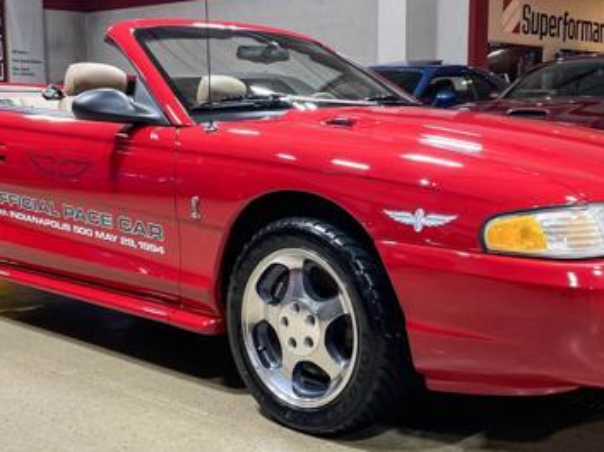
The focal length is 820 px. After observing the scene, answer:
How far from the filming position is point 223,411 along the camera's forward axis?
2584mm

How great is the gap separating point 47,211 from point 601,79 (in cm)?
471

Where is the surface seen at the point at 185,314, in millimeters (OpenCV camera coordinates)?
(-371, 282, 2644)

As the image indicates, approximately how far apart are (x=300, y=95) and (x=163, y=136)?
566 mm

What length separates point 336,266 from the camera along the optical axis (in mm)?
2212

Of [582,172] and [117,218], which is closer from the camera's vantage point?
[582,172]

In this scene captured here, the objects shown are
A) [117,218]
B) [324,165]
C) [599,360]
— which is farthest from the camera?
[117,218]

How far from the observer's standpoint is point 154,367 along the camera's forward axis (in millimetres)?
3017

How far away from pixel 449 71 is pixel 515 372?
589 centimetres

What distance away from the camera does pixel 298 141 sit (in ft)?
7.73

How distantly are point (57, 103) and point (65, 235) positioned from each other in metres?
0.65

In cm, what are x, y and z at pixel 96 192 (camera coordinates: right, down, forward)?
(-70, -11, 285)

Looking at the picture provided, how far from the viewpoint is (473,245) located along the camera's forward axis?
6.48 ft

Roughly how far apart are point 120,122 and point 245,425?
1.06m

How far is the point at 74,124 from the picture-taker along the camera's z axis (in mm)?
2985

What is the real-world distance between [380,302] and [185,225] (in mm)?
746

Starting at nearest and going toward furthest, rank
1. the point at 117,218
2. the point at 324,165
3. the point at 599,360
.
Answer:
the point at 599,360 < the point at 324,165 < the point at 117,218

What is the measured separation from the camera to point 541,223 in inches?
76.0

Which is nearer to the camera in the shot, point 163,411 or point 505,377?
point 505,377

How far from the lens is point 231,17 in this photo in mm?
14220

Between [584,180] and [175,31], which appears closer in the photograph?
[584,180]

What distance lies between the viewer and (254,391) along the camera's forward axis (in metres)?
2.49

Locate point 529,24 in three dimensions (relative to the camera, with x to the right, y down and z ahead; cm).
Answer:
(452, -399, 1606)
